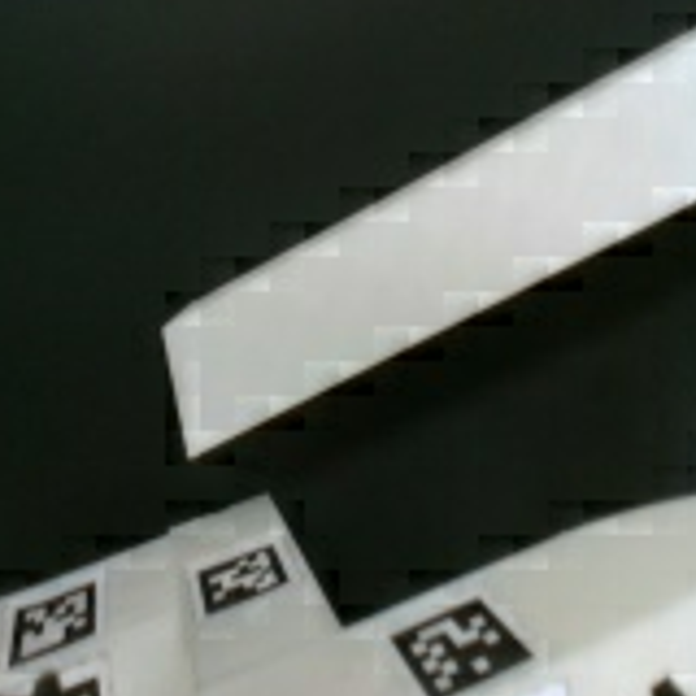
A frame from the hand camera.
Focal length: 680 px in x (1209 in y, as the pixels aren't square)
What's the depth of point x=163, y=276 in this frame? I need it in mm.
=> It's 196 mm away.
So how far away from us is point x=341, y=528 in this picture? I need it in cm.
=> Somewhere near 20.2 cm.
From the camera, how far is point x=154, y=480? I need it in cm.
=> That's 20.2 cm.
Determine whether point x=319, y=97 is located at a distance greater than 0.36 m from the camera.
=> no
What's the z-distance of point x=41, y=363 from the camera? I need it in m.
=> It's 0.199 m away.
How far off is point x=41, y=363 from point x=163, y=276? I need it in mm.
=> About 40 mm.
